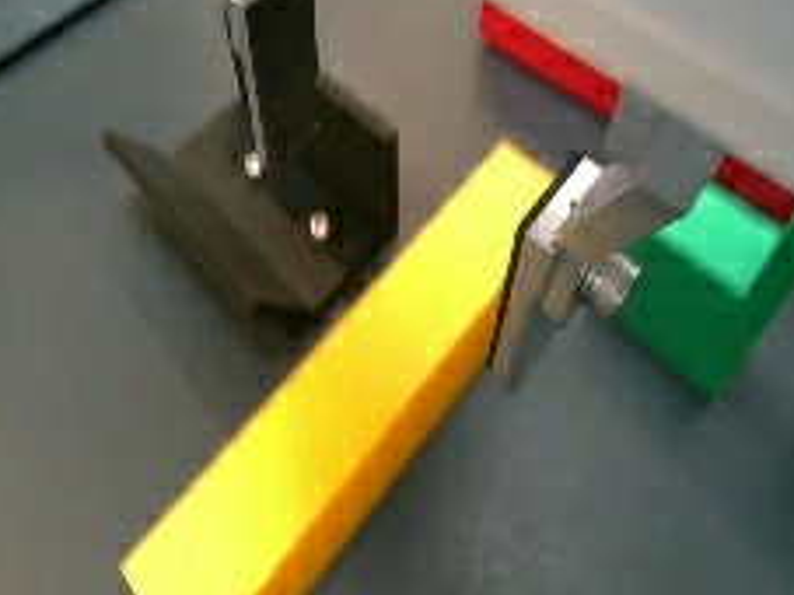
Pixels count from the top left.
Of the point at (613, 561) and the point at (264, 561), the point at (613, 561) is lower.
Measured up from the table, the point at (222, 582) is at 3.7 cm.
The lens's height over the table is 20.5 cm.
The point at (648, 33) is 16.9 cm above the table.
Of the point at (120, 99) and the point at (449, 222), the point at (449, 222) is higher.
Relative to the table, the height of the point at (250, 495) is 3.7 cm.
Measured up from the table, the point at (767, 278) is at 5.5 cm.
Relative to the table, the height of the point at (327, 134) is 3.0 cm.
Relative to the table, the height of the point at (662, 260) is 3.6 cm.
